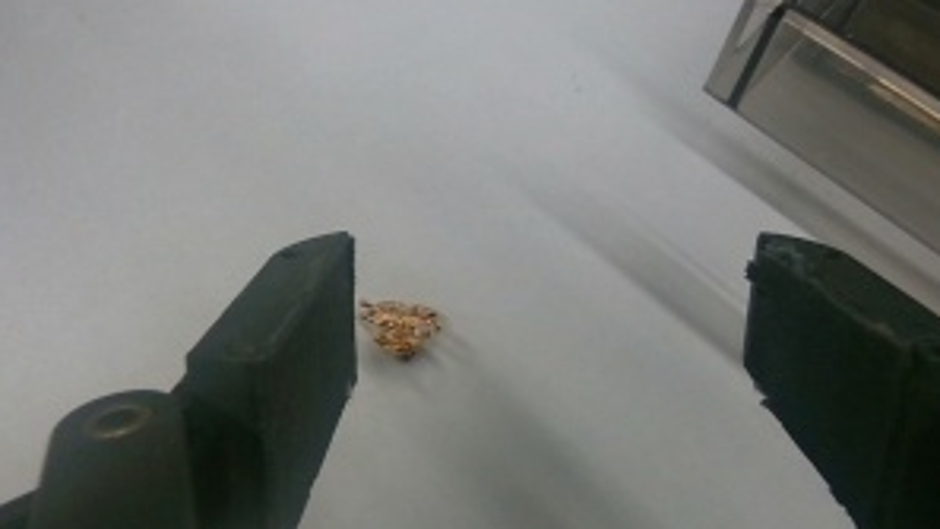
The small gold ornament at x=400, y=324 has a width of 1.5cm.
